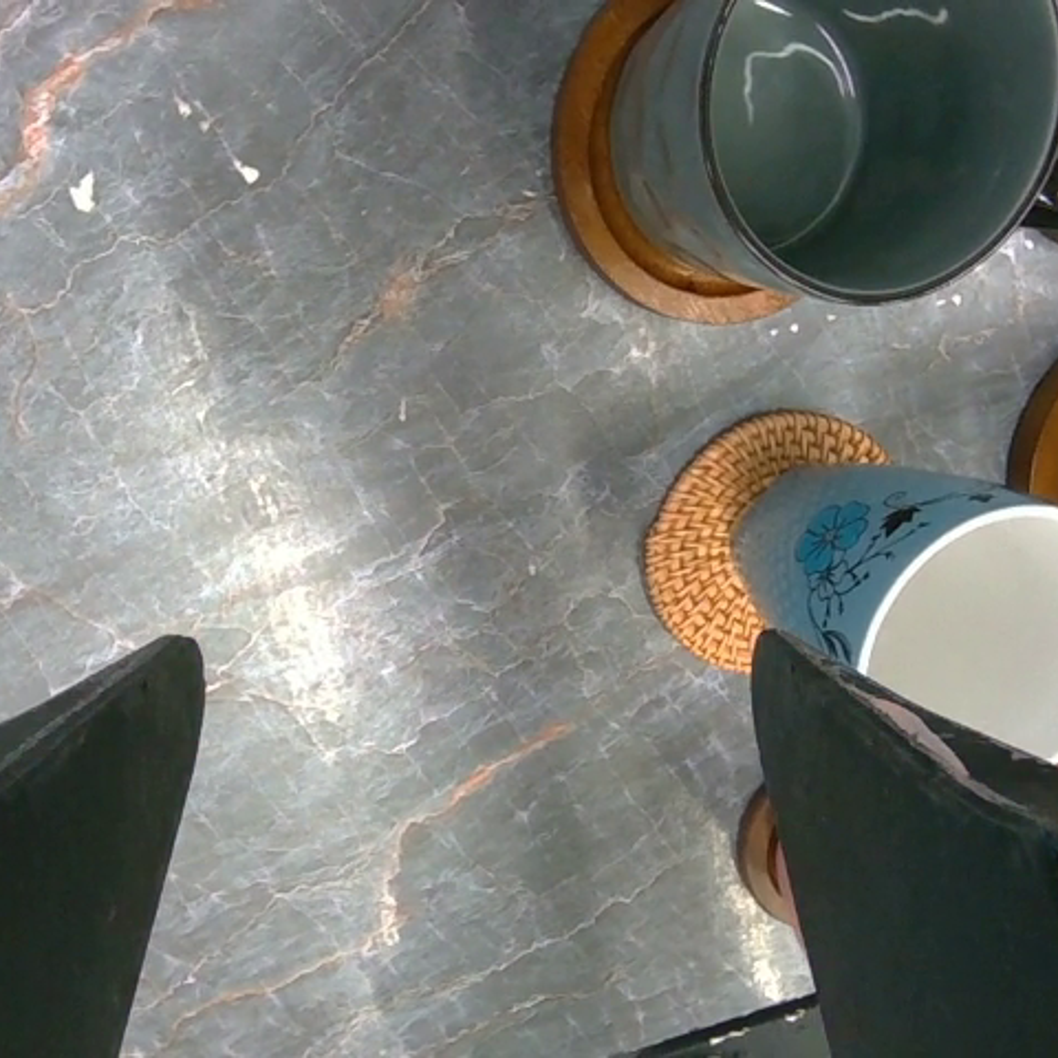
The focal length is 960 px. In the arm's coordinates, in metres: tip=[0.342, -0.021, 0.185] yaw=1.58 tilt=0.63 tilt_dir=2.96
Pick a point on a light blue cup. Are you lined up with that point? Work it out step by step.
Light blue cup: at (959, 589)
Where the gripper would land if it went straight down: (403, 451)
Gap right in the picture: about 0.154 m
Gap up in the picture: about -0.031 m
Picture right, in the arm's axes = (cos(yaw), sin(yaw)) = (cos(1.58), sin(1.58)) = (-0.009, 1.000)
Picture up, in the arm's axes = (-sin(yaw), cos(yaw)) = (-1.000, -0.009)
Move = gap right * picture right + gap up * picture up = 0.154 * (-0.009, 1.000) + (-0.031) * (-1.000, -0.009) = (0.030, 0.154) m
Target = tip + move = (0.342, -0.021) + (0.030, 0.154) = (0.372, 0.133) m
Length of the move = sqrt(0.030^2 + 0.154^2) = 0.157 m
Lined up (within 0.02 m)? 0.157 >= 0.02, so no
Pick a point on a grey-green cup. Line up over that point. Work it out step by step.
Grey-green cup: at (843, 126)
Where the gripper would land if it went straight down: (403, 451)
Gap right in the picture: about 0.136 m
Gap up in the picture: about 0.101 m
Picture right, in the arm's axes = (cos(yaw), sin(yaw)) = (cos(1.58), sin(1.58)) = (-0.009, 1.000)
Picture up, in the arm's axes = (-sin(yaw), cos(yaw)) = (-1.000, -0.009)
Move = gap right * picture right + gap up * picture up = 0.136 * (-0.009, 1.000) + 0.101 * (-1.000, -0.009) = (-0.102, 0.135) m
Target = tip + move = (0.342, -0.021) + (-0.102, 0.135) = (0.240, 0.114) m
Length of the move = sqrt((-0.102)^2 + 0.135^2) = 0.169 m
Lined up to begin with (within 0.02 m)? 0.169 >= 0.02, so no
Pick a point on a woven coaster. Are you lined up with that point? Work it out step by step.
Woven coaster: at (770, 441)
Where the gripper would land if it went straight down: (403, 451)
Gap right in the picture: about 0.127 m
Gap up in the picture: about 0.000 m
Picture right, in the arm's axes = (cos(yaw), sin(yaw)) = (cos(1.58), sin(1.58)) = (-0.009, 1.000)
Picture up, in the arm's axes = (-sin(yaw), cos(yaw)) = (-1.000, -0.009)
Move = gap right * picture right + gap up * picture up = 0.127 * (-0.009, 1.000) + 0.000 * (-1.000, -0.009) = (-0.001, 0.127) m
Target = tip + move = (0.342, -0.021) + (-0.001, 0.127) = (0.341, 0.106) m
Length of the move = sqrt((-0.001)^2 + 0.127^2) = 0.127 m
Lined up (within 0.02 m)? 0.127 >= 0.02, so no
